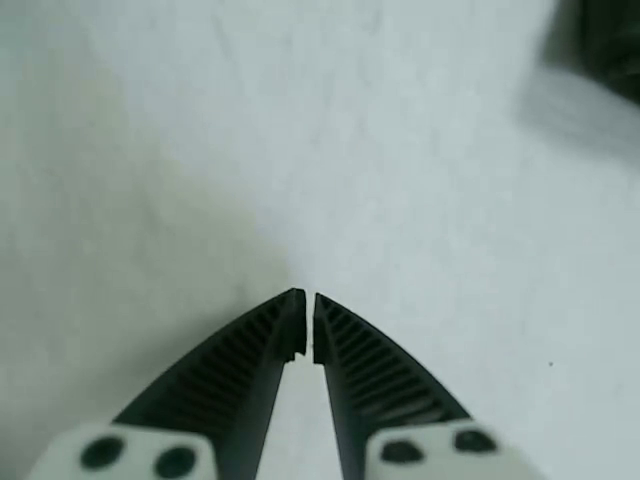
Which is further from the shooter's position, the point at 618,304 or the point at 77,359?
the point at 618,304

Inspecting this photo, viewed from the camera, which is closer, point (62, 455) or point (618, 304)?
point (62, 455)

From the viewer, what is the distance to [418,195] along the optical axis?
5.84 inches

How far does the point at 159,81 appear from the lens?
0.136 meters

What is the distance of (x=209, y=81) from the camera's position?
13.9cm

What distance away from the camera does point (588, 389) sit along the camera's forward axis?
155 millimetres

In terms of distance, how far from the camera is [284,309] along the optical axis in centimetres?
11.9

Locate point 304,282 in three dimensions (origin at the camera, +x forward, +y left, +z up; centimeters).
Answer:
(14.0, 0.8, -1.3)

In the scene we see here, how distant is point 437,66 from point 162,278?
11.2 centimetres

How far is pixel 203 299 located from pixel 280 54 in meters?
0.080

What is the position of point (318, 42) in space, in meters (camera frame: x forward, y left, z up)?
(0.146, 0.004, 0.064)

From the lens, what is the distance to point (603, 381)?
0.156m

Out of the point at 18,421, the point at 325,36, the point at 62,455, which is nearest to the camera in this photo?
the point at 62,455

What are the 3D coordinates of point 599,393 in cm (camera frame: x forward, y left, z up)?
(15.6, -9.3, -5.3)

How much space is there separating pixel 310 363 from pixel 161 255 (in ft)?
0.181

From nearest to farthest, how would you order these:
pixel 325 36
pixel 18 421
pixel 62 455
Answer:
1. pixel 62 455
2. pixel 18 421
3. pixel 325 36

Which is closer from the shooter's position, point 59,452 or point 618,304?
point 59,452

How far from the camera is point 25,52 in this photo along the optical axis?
130 millimetres

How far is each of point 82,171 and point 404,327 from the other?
107 millimetres

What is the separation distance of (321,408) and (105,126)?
0.347ft

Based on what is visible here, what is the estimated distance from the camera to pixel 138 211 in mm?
132

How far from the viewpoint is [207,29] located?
5.50 inches

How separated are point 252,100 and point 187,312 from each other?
0.068 m
